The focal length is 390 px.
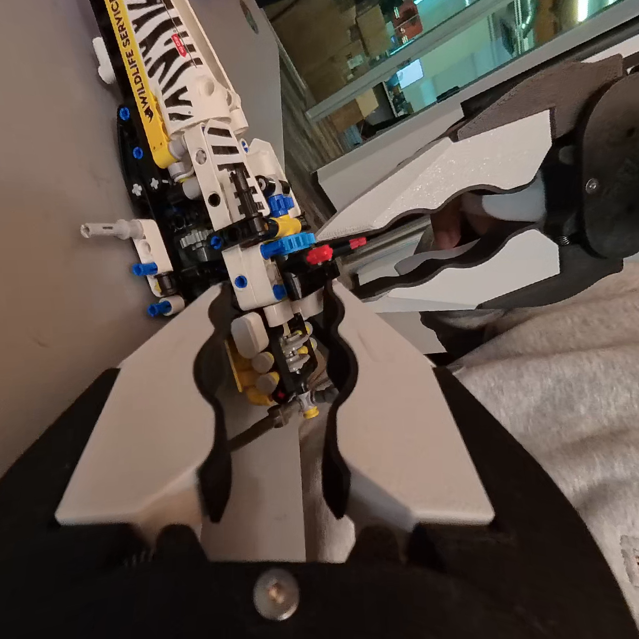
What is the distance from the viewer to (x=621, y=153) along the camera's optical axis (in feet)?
0.561

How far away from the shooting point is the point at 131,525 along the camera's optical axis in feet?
0.191

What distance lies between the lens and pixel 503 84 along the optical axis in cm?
64.4

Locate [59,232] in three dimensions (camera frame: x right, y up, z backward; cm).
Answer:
(-9.1, 3.0, -12.5)

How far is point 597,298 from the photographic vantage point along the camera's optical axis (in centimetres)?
37.4

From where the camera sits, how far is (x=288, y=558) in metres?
0.181

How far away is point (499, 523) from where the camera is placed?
2.55 inches

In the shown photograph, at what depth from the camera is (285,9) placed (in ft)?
11.778

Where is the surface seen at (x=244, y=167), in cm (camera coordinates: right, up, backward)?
(-3.0, 5.6, -14.4)

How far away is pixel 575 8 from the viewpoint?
363.4 cm

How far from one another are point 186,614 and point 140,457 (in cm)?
3.1

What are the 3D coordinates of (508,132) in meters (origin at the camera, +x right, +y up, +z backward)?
(0.071, 0.072, -0.162)

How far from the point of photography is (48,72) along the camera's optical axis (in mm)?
144
